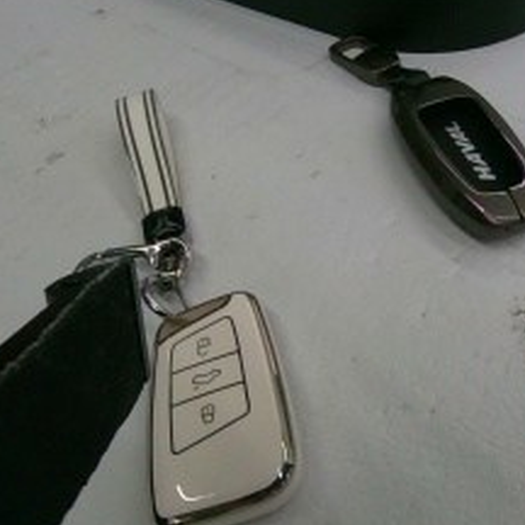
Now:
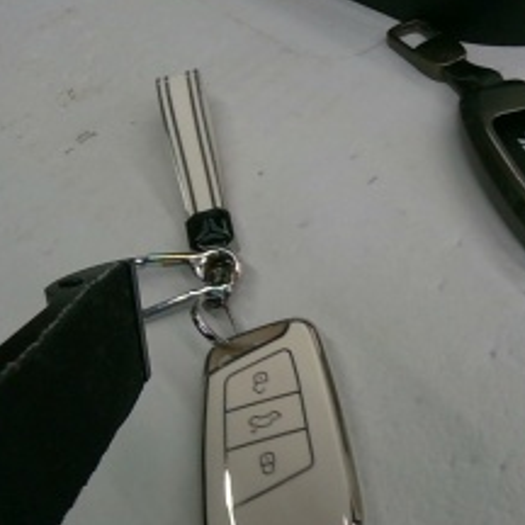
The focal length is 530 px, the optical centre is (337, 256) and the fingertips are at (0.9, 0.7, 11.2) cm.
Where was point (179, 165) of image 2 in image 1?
[136, 171]
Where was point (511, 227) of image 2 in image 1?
[439, 203]
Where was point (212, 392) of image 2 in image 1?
[160, 358]
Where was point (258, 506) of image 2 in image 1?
[198, 452]
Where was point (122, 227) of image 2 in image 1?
[86, 231]
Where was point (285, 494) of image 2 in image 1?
[223, 439]
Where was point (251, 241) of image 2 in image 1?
[203, 234]
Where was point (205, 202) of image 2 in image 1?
[160, 202]
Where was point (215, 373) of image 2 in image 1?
[163, 342]
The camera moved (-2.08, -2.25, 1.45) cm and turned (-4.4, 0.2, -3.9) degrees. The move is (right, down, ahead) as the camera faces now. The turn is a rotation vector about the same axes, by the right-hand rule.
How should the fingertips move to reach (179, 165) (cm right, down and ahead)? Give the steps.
Same point in image 1: (136, 171)
Lens distortion: small
With the camera's turn undone = (136, 171) rotated by (4.4, -0.2, 3.9) degrees = (138, 115)
Disparity in y = 115 − 165 = -50 px
Pixels from centre = 115 − 256 = -141 px
Depth = (focal length × move down − pixels from centre × move ahead) ÷ disparity = (530 × (-2.25) − (-141) × 1.45) ÷ (-50) = (-1192.5 − (-204.45)) ÷ (-50) = -988.05 ÷ (-50) = 19.8 cm
Right of the camera = (x − centre x) × depth ÷ focal length = (179 − 337) × 19.8 ÷ 530 = -5.9 cm
Down from the camera = (y − centre y) × depth ÷ focal length = (165 − 256) × 19.8 ÷ 530 = -3.4 cm
Offset = (right, down, depth) − fingertips = (-5.9, -3.4, 19.8) − (0.9, 0.7, 11.2) = (-6.8, -4.1, 8.6) cm
Between the fingers? no
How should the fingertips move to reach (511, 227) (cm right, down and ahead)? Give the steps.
Same point in image 1: (439, 203)
Lens distortion: small
With the camera's turn undone = (439, 203) rotated by (4.4, -0.2, 3.9) degrees = (443, 169)
Disparity in x = 443 − 511 = -68 px
Pixels from centre = 443 − 337 = 106 px
Depth = (focal length × move right − pixels from centre × move ahead) ÷ disparity = (530 × (-2.08) − 106 × 1.45) ÷ (-68) = (-1102.4 − 153.7) ÷ (-68) = -1256.1 ÷ (-68) = 18.5 cm
Right of the camera = (x − centre x) × depth ÷ focal length = (511 − 337) × 18.5 ÷ 530 = 6.1 cm
Down from the camera = (y − centre y) × depth ÷ focal length = (227 − 256) × 18.5 ÷ 530 = -1.0 cm
Offset = (right, down, depth) − fingertips = (6.1, -1.0, 18.5) − (0.9, 0.7, 11.2) = (5.2, -1.7, 7.3) cm
Between the fingers? no
